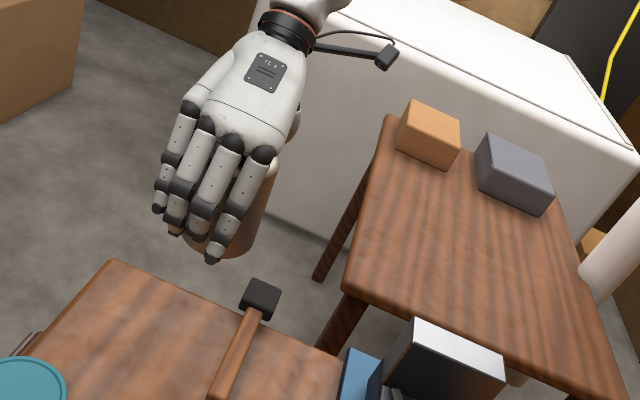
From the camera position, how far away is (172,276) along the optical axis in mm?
1868

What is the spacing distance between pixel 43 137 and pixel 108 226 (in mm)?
550

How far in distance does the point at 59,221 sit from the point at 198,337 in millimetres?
1328

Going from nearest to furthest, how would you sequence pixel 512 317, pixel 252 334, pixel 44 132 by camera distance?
pixel 252 334
pixel 512 317
pixel 44 132

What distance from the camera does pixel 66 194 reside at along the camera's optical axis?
198.4 centimetres

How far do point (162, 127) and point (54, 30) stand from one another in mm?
597

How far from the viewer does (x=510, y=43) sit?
8.583 feet

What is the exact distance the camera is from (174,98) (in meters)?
2.831

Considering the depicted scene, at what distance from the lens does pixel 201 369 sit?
719 millimetres

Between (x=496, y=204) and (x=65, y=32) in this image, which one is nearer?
(x=496, y=204)

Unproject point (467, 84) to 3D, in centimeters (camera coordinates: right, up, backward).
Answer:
(50.6, 39.6, -189.4)

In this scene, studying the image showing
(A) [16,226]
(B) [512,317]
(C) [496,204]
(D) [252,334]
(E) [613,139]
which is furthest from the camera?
(E) [613,139]

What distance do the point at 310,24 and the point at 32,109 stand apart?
2092 mm

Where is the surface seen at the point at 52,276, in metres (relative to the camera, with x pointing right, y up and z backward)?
(-0.815, -0.233, -1.683)

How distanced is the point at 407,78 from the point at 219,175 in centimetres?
150.0

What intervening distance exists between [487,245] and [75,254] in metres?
1.277

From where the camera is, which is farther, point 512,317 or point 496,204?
point 496,204

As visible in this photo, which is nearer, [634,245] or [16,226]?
[634,245]

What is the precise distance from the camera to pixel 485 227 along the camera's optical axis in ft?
4.668

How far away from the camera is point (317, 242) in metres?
2.328

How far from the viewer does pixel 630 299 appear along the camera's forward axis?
279.1cm

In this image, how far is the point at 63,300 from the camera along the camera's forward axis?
1.630m

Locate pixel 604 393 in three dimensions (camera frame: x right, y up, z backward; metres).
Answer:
(0.550, -0.374, -1.067)
